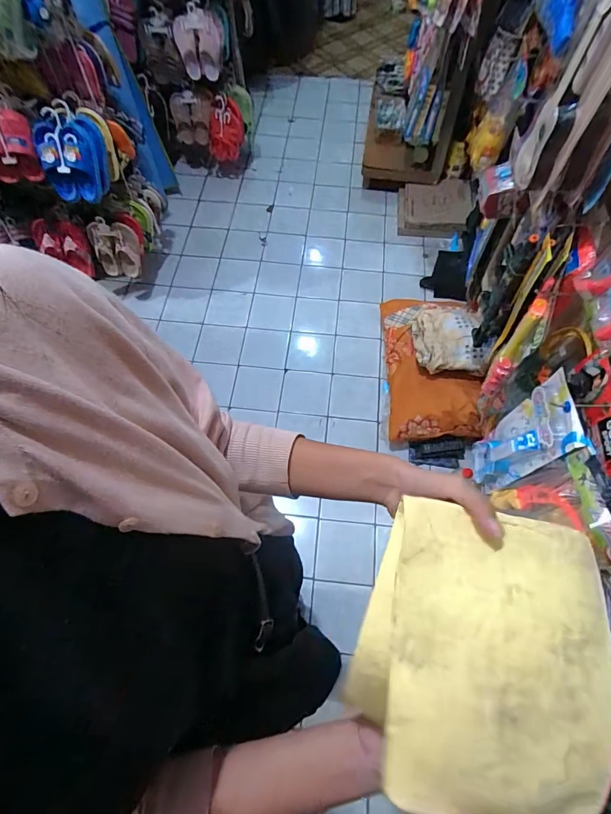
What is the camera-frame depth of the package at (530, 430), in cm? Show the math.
Edges: (468, 456), (577, 409)
Actual span parallel to the image plane ≈ 26.0 cm
Apparent span = √((577 − 468)² + (456 − 409)²) = 119 px
Focal length ≈ 400 px
Distance = focal length × actual span / apparent span = 400 × 26.0 / 119 = 87.4 cm
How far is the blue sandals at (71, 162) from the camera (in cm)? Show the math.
Edges: (72, 114), (72, 203)
Actual span parallel to the image plane ≈ 28.3 cm
Apparent span = 203 − 114 = 89 px
Distance = focal length × actual span / apparent span = 400 × 28.3 / 89 = 127.2 cm
